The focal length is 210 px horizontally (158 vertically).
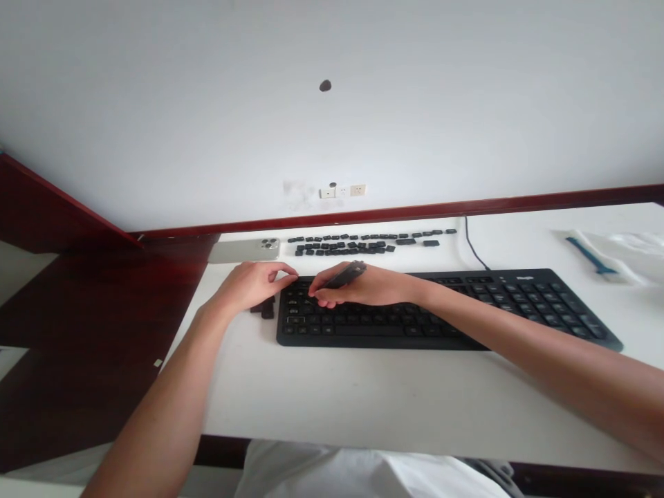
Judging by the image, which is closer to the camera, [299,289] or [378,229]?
[299,289]

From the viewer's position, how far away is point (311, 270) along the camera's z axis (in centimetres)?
40.6

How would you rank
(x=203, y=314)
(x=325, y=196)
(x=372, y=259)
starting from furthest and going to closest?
(x=325, y=196) → (x=372, y=259) → (x=203, y=314)

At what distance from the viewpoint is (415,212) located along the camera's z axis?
1530 mm

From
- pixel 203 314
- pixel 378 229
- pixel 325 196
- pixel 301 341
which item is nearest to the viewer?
pixel 203 314

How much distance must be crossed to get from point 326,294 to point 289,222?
1.308m

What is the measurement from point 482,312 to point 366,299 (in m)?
0.112

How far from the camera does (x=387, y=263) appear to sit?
0.417 m

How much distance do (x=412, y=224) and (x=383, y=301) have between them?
30.0 centimetres

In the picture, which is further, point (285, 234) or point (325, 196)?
point (325, 196)

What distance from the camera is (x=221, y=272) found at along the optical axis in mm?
423

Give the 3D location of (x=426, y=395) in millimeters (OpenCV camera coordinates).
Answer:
(112, 233, 283)

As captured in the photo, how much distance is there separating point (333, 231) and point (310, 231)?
5.3 centimetres

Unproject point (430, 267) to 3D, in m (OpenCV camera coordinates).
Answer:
(0.169, 0.042, 0.411)

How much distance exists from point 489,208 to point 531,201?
0.176 m

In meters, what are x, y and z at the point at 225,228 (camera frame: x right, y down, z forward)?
(-0.827, -0.214, 1.554)

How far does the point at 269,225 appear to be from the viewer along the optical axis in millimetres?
1527

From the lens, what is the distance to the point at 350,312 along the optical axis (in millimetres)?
339

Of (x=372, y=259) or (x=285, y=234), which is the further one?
(x=285, y=234)

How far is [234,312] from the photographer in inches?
11.02

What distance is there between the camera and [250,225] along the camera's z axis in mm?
1492

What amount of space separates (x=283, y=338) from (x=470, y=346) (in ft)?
0.830

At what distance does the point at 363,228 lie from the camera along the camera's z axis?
48.8 centimetres
